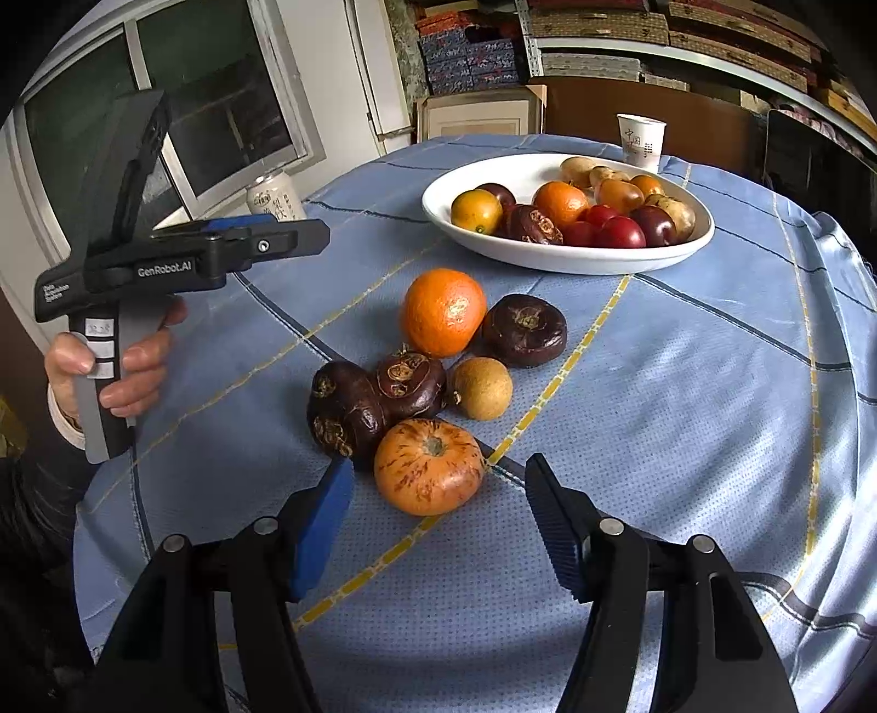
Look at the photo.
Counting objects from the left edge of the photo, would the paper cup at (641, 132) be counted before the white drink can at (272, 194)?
No
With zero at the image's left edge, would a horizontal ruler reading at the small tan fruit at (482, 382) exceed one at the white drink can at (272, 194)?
Yes
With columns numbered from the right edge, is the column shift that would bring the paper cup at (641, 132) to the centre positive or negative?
Positive
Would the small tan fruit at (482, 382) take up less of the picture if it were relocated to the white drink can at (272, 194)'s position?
Yes
